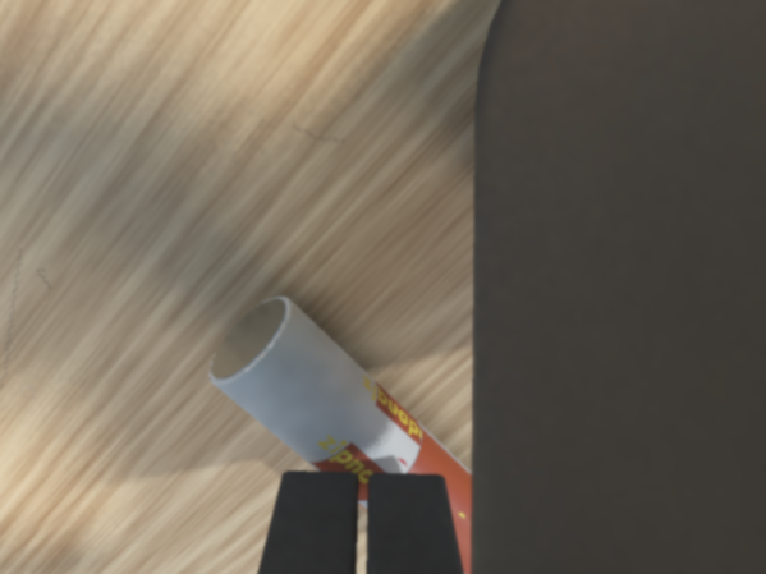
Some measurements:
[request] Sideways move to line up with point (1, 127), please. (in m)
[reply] Close to 0.042 m left.
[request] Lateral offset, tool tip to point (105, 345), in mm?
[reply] 36 mm left, approximately.
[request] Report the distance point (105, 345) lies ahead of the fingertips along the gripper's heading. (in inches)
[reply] 0.6 in from the fingertips.
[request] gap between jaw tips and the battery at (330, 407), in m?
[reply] Distance is 0.013 m.
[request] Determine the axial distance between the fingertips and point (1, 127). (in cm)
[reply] Approx. 1.6 cm.
